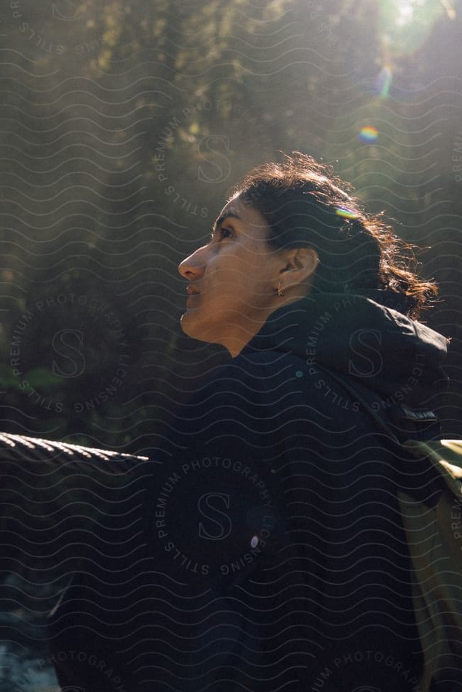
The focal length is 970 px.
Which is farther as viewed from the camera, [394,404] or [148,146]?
[148,146]

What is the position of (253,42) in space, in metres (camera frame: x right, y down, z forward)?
(0.09, -1.16, 3.85)

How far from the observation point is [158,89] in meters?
3.68

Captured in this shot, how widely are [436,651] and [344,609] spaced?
0.20 feet

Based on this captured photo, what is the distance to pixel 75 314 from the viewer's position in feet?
11.4

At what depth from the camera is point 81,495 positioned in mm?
3201

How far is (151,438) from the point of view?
317cm

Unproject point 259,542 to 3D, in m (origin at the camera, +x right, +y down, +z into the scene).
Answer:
(0.02, 0.11, 0.55)

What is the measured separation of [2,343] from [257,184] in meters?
2.87

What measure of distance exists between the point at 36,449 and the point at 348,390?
200 mm

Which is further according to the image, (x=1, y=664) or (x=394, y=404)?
(x=1, y=664)

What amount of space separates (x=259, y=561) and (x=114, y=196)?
3.17 m

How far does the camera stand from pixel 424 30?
4030 millimetres

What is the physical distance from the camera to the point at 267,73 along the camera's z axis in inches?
148

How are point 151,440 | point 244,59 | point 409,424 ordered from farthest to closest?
1. point 244,59
2. point 151,440
3. point 409,424

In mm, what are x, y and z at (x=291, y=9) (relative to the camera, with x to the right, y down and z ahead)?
(243, -1329, 3967)

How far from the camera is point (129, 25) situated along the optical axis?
3778 mm

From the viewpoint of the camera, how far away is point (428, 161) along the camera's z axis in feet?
12.5

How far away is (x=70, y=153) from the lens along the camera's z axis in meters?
3.73

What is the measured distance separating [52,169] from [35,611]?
1.65m

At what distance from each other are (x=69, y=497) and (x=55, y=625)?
290cm

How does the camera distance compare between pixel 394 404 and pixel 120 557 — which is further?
pixel 394 404

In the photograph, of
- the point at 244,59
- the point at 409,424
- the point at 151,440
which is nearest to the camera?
the point at 409,424
